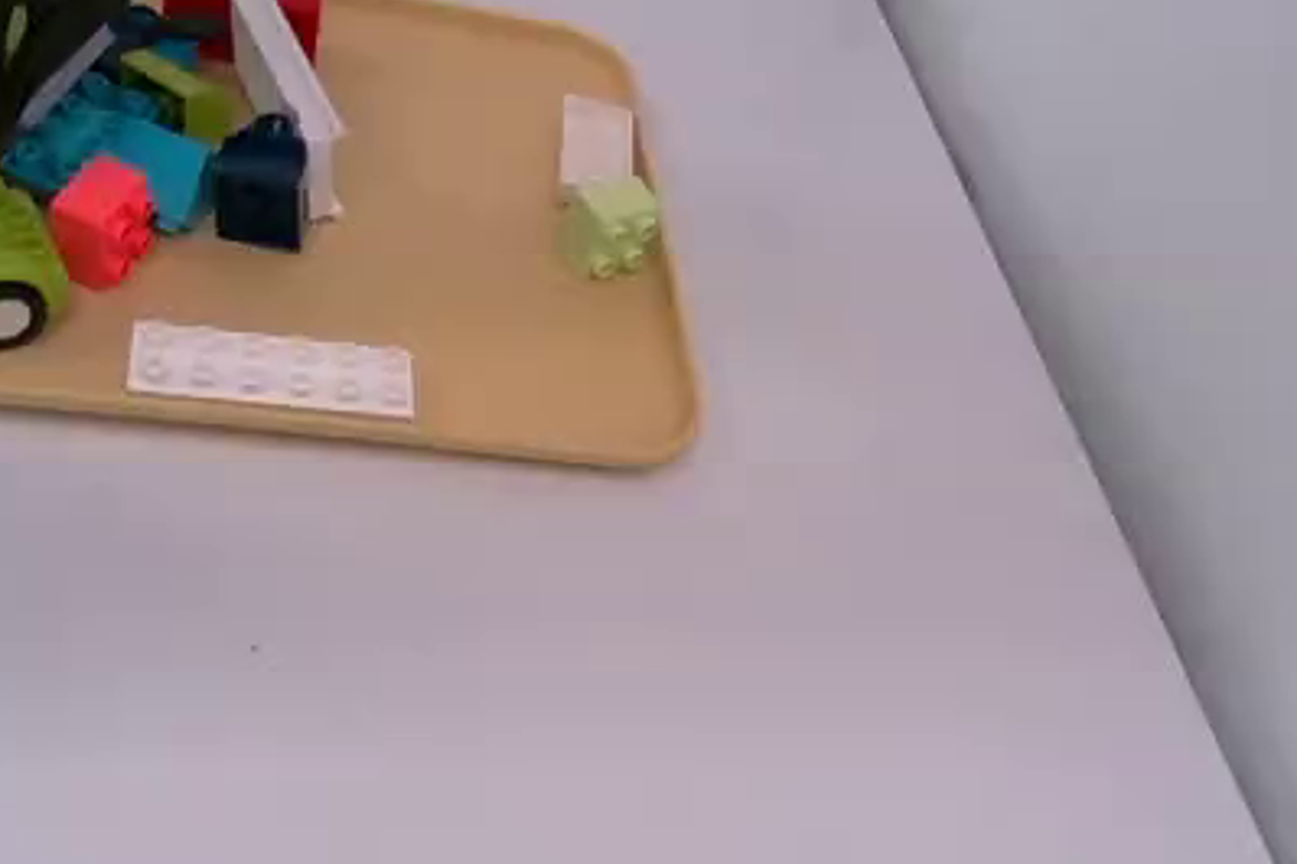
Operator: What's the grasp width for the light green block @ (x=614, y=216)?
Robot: 0.038 meters.
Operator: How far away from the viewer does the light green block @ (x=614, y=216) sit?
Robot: 0.500 meters.
